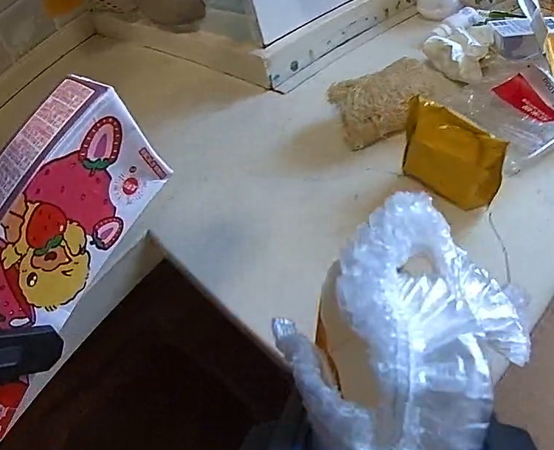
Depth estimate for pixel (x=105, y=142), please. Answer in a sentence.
Judging by eye, pixel (x=105, y=142) is 0.148 m from the camera.
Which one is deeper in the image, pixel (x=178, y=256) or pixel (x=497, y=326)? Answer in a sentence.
Between pixel (x=497, y=326) and pixel (x=178, y=256), the greater distance from the camera belongs to pixel (x=178, y=256).
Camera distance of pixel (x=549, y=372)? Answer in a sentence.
Pixel (x=549, y=372) has a depth from the camera of 0.207 m.
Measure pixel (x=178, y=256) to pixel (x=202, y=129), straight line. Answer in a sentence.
The distance of pixel (x=178, y=256) from pixel (x=202, y=129) is about 0.149 m.
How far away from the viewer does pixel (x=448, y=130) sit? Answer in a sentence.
Looking through the camera, pixel (x=448, y=130) is about 0.282 m away.
